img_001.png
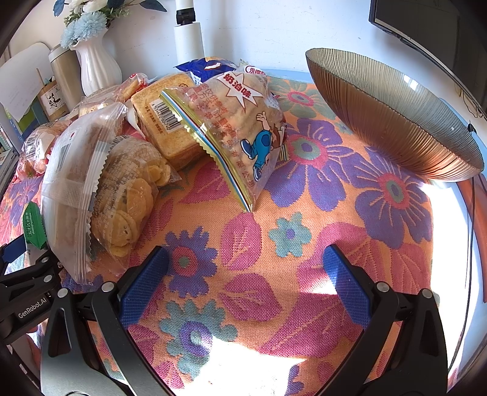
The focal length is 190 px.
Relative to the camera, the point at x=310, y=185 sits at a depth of 14.1 centimeters.
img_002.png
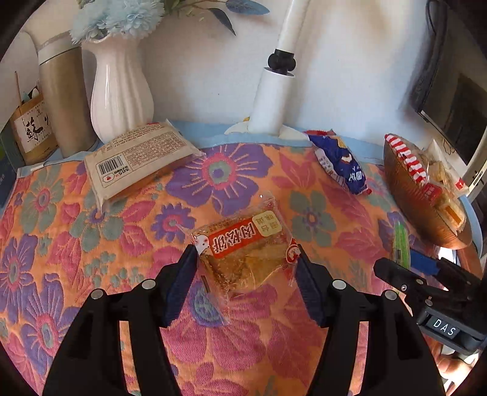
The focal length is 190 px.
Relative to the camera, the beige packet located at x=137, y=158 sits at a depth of 16.5 centimeters.
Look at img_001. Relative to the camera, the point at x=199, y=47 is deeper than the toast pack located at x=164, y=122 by 11.5 centimeters.
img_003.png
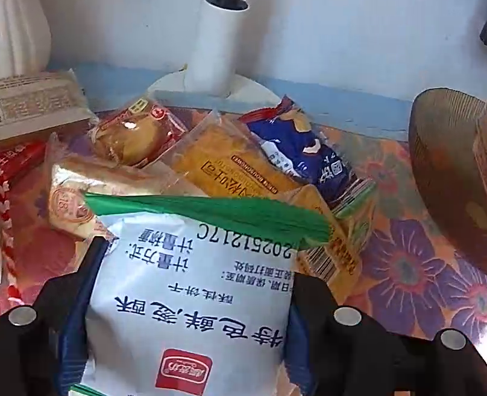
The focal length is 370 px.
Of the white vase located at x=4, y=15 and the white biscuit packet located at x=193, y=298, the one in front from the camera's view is the white biscuit packet.
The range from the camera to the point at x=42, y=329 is 7.0 centimeters.
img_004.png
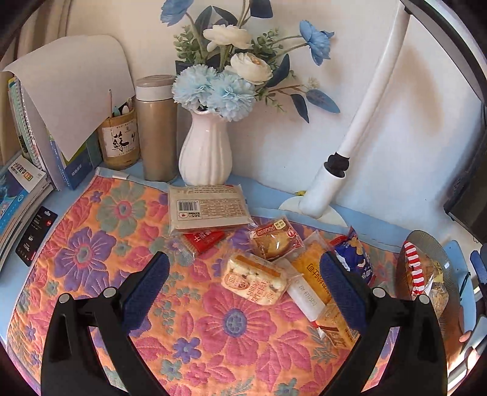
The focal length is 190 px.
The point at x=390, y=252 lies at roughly 31.5 centimeters from the camera.
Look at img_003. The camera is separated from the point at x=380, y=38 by 42.0 centimeters.
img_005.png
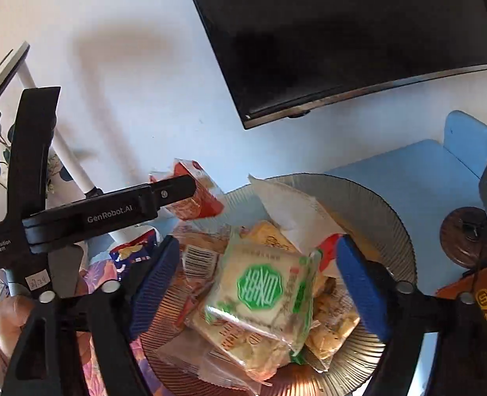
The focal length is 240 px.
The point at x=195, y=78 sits 31.6 centimeters from the camera.
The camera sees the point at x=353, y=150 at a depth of 37.7 centimeters.
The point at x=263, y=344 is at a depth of 14.3 centimeters.
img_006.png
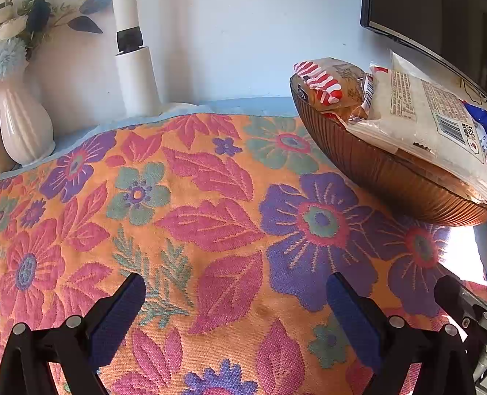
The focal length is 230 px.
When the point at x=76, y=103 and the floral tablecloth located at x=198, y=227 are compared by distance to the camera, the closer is the floral tablecloth located at x=198, y=227.
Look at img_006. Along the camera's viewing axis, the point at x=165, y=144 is 20.9 centimeters out.
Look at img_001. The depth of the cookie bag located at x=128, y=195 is 9.7 centimeters.
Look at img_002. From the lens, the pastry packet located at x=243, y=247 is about 11.2 centimeters away.
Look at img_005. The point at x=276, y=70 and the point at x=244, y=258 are 17.9 centimeters apart.
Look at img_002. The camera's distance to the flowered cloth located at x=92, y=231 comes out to 13.2 centimeters.
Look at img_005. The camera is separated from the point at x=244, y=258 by 16.6 centimeters.
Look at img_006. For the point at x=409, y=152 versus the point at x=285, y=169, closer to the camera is the point at x=409, y=152.
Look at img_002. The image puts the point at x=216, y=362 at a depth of 9.4 centimeters.
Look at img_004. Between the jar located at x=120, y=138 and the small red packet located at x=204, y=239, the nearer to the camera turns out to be the small red packet.
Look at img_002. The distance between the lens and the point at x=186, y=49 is 20.3 centimeters.
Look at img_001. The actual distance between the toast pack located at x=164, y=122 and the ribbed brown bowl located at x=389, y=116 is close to 16.2 centimeters.
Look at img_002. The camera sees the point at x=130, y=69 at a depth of 14.6 centimeters.
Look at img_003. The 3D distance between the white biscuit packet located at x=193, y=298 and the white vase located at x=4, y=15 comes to 29.6 centimeters.
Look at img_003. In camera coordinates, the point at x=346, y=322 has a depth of 8.2 centimeters.
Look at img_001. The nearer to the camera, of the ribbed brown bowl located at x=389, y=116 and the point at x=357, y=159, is the ribbed brown bowl located at x=389, y=116.
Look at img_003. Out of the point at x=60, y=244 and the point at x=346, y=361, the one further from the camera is the point at x=60, y=244.
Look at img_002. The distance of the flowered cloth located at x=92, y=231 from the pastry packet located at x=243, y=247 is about 14.3 centimeters.
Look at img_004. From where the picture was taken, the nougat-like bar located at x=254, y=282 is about 19.8 centimeters away.
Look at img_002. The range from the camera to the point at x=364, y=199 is 22.5 centimeters.
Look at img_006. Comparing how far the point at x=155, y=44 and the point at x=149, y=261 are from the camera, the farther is the point at x=155, y=44.
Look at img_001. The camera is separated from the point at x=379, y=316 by 4.6 centimeters.
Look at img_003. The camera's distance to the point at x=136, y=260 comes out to 9.1 centimeters.
